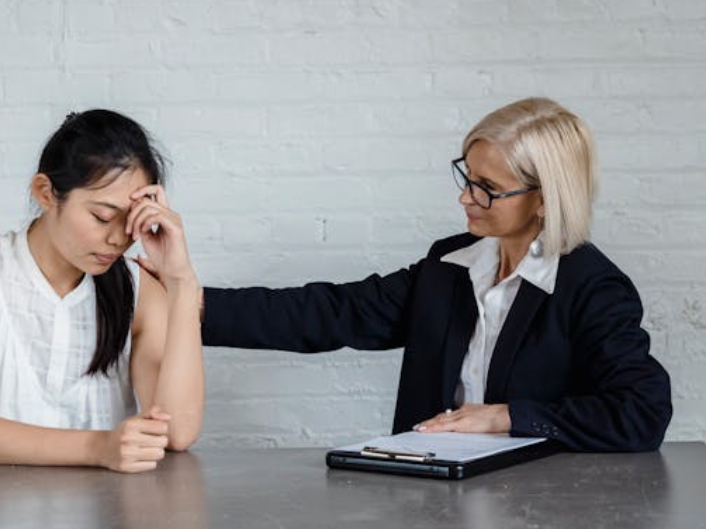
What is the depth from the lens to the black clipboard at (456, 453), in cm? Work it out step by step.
Opposite edges: (330, 450), (547, 456)
Actual size parallel to the image plane ≈ 35.6 cm
Apparent size = √((547 - 330)² + (456 - 450)²) = 217 px
Focal length ≈ 1280 px
Depth = focal length · actual size / apparent size = 1280 · 35.6 / 217 = 210.0 cm
